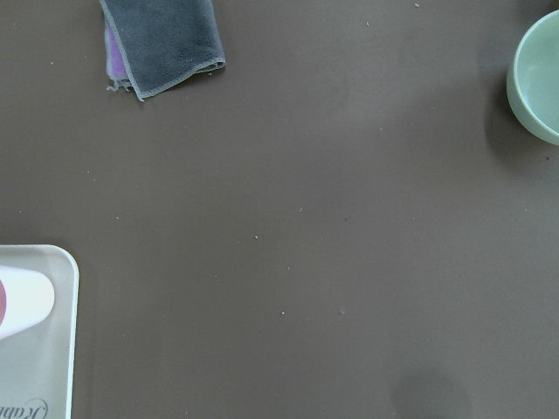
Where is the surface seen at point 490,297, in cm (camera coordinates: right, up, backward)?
(20.5, -8.7, -39.4)

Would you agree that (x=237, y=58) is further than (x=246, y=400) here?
Yes

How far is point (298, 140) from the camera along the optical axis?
429 mm

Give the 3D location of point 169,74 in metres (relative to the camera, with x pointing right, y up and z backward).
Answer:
(-0.121, 0.146, -0.441)

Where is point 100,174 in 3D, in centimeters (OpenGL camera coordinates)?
(-19.6, 3.7, -44.0)

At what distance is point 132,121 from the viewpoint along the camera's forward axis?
445mm

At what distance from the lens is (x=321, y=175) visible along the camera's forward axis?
42.2cm

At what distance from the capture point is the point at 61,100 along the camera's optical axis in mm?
455

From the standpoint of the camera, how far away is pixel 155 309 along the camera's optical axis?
0.417 metres

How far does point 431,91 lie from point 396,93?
36 mm

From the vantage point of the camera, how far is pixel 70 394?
0.410 metres

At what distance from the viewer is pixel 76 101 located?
45.3cm

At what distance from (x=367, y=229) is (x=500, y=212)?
5.25 inches

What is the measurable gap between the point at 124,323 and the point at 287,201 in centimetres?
21.1

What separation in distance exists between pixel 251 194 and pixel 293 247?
71 mm

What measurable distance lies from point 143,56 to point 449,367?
451mm

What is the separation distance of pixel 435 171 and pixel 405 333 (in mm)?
165

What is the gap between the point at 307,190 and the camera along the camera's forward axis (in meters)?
0.421

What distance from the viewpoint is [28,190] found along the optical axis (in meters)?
0.444

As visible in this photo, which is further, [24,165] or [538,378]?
[24,165]
